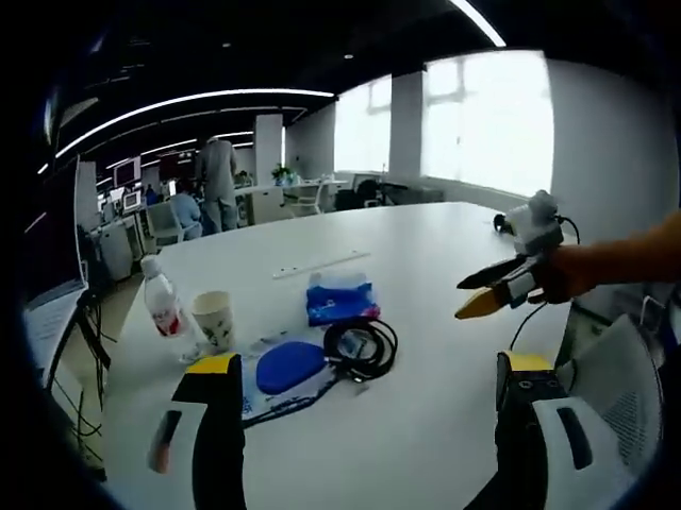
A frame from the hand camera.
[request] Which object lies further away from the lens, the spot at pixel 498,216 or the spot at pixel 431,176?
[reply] The spot at pixel 431,176
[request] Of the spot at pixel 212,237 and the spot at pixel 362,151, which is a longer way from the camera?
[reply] The spot at pixel 362,151
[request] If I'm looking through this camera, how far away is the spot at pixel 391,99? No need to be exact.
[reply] 2759 mm
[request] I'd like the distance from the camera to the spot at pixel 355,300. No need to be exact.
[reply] 418 mm
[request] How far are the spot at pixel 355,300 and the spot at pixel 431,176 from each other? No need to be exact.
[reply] 2697 mm
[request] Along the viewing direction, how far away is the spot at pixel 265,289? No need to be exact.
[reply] 482 mm
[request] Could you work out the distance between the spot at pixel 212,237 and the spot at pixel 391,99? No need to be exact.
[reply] 3240 mm
